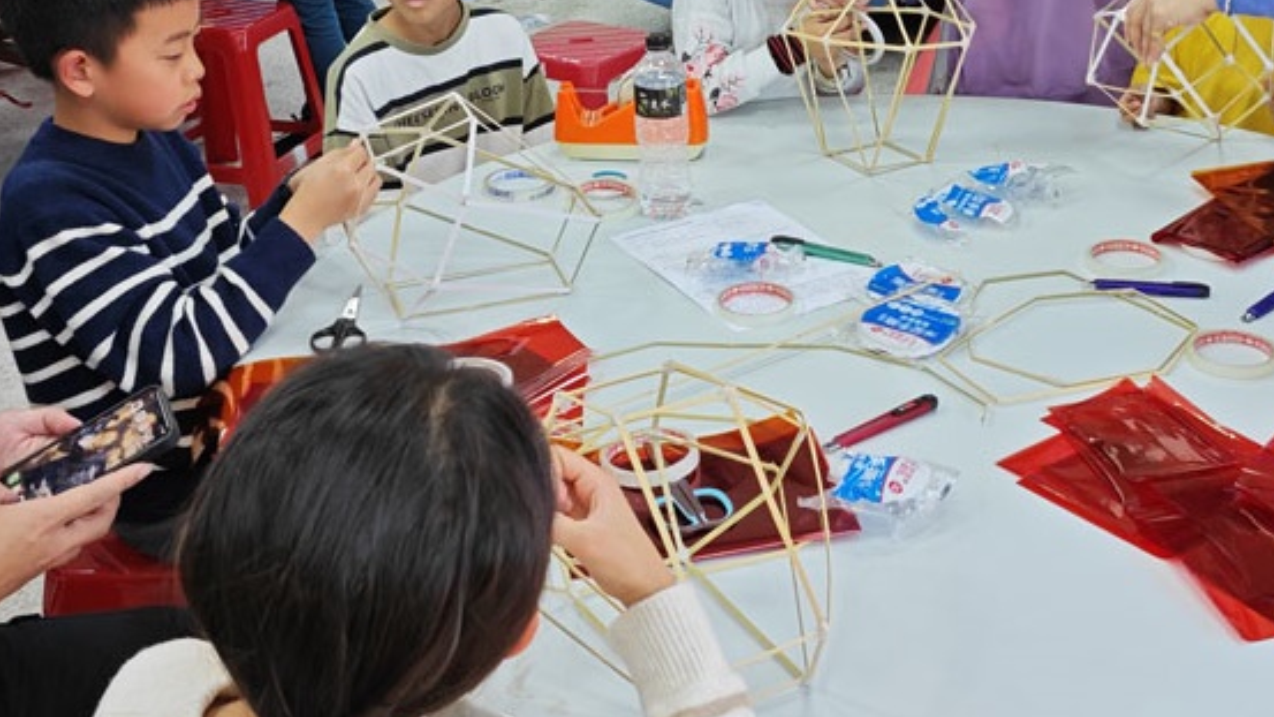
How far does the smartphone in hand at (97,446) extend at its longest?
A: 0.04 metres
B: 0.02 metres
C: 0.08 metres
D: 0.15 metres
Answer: D
